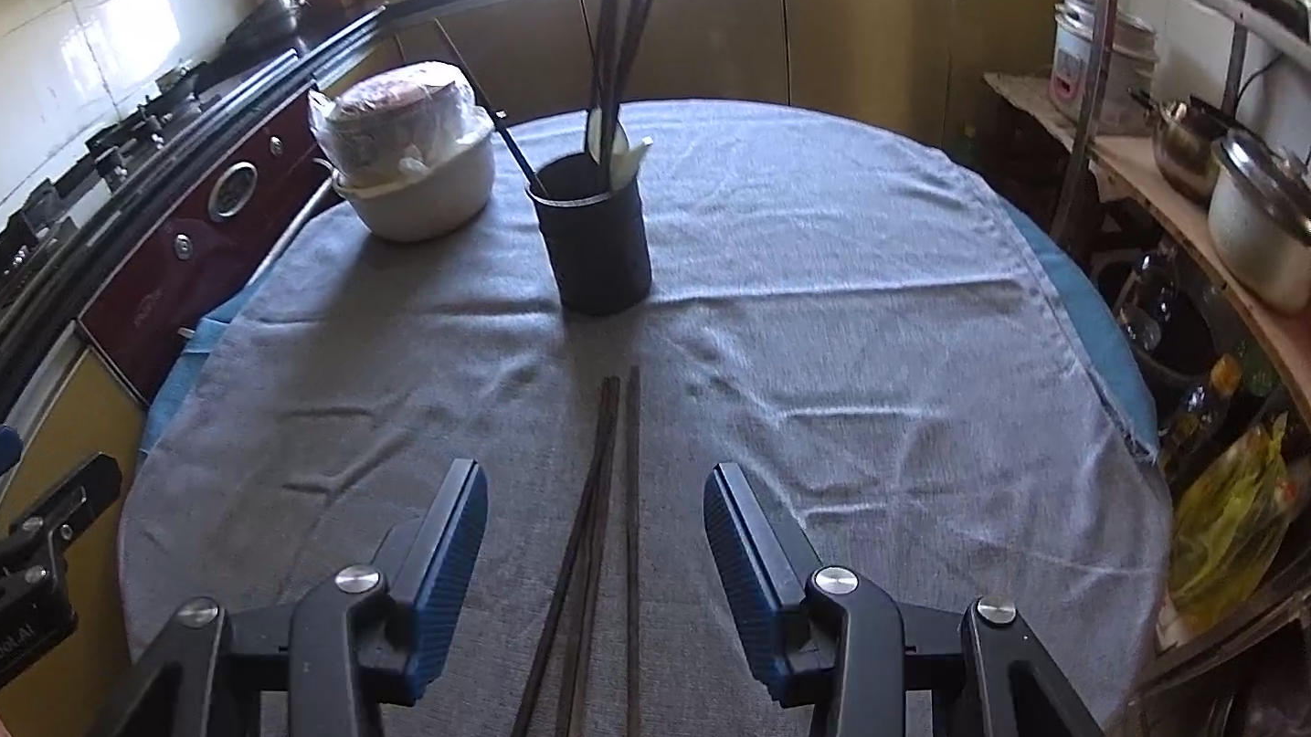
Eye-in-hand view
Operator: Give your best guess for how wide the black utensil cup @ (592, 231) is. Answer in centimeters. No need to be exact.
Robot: 7 cm
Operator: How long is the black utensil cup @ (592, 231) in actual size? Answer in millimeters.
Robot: 125 mm
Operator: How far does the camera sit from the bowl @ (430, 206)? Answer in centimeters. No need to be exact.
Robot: 52 cm
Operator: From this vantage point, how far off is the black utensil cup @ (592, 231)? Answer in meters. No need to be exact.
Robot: 0.37 m
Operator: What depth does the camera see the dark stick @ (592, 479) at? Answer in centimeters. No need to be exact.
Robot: 32 cm
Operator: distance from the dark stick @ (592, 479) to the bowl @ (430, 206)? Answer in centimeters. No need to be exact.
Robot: 33 cm
